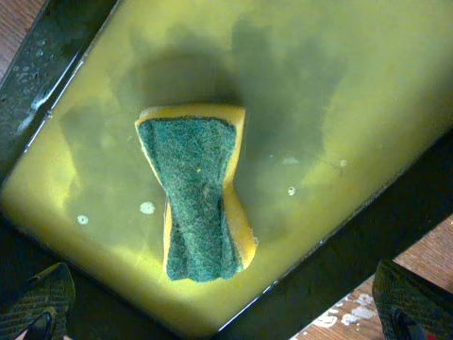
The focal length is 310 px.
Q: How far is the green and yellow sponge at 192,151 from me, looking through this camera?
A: 5.3 inches
